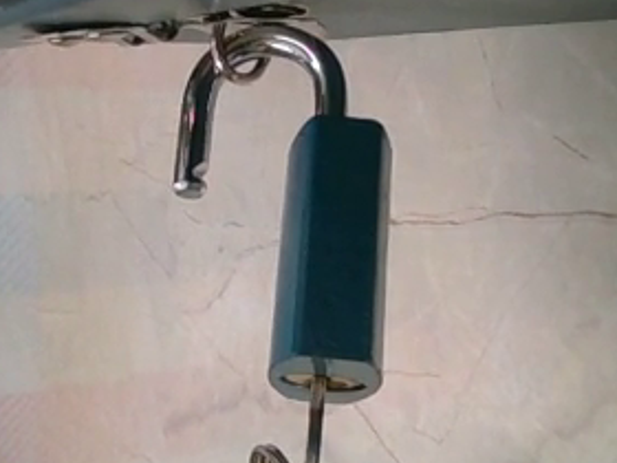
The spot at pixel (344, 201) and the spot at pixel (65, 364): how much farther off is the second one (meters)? 0.284
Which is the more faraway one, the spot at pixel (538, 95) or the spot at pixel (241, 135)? spot at pixel (241, 135)
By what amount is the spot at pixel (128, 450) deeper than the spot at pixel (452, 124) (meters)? 0.161
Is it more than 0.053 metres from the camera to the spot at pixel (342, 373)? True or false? true
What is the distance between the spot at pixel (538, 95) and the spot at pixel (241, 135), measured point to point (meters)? 0.099
